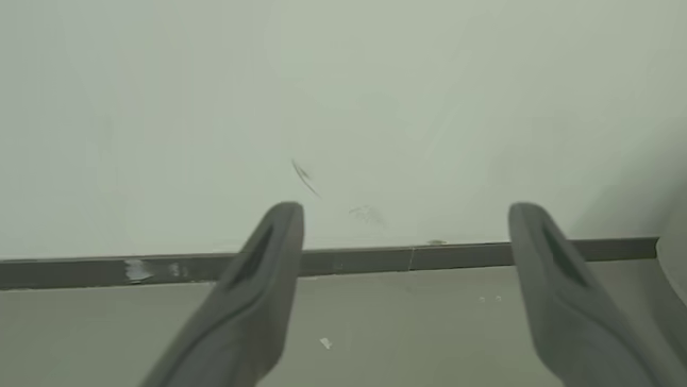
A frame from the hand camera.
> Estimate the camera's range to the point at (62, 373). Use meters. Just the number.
0.552
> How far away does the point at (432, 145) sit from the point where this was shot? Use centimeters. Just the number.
62.2
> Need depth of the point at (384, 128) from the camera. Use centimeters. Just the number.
59.8
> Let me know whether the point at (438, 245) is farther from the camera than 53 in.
no
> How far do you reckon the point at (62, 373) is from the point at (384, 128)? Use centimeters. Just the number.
40.4
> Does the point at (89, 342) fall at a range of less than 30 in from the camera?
yes
